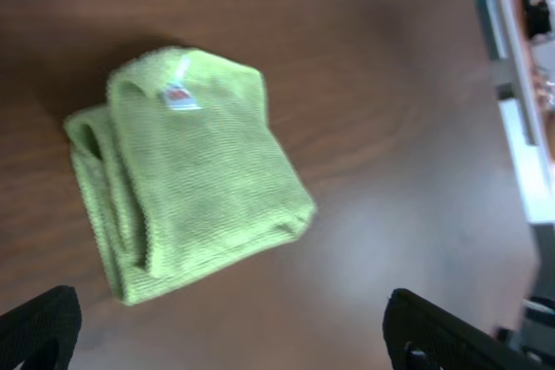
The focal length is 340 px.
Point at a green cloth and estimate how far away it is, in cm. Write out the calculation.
Pixel: (197, 198)
Edge pixels: (136, 61), (222, 268)
Size in pixels = √((222 - 136)² + (268 - 61)²) = 224 px
Real size ≈ 12.9 cm
Depth = focal length · real size / size in pixels = 340 · 12.9 / 224 = 19.6 cm
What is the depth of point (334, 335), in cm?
30.9
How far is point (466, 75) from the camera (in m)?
0.64
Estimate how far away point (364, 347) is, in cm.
33.6
